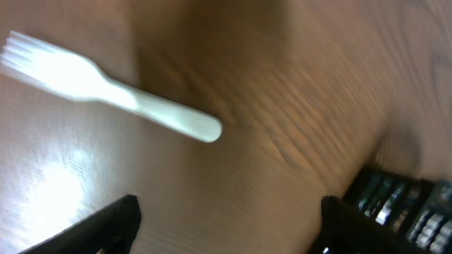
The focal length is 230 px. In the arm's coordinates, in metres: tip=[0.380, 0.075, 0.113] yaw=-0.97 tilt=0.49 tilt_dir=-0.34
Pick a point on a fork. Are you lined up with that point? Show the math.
Fork: pixel (39, 63)
Spot straight below the gripper: (171, 143)
Offset right in the picture: about -0.088 m
Offset up in the picture: about 0.065 m
Picture right, in the arm's axes = (cos(yaw), sin(yaw)) = (cos(-0.97), sin(-0.97)) = (0.565, -0.825)
Picture up, in the arm's axes = (-sin(yaw), cos(yaw)) = (0.825, 0.565)
Move = offset right * picture right + offset up * picture up = -0.088 * (0.565, -0.825) + 0.065 * (0.825, 0.565) = (0.004, 0.109) m
Target = tip + move = (0.380, 0.075) + (0.004, 0.109) = (0.384, 0.184) m
Length of the move = sqrt(0.004^2 + 0.109^2) = 0.109 m
Lined up (within 0.02 m)? 0.109 >= 0.02, so no
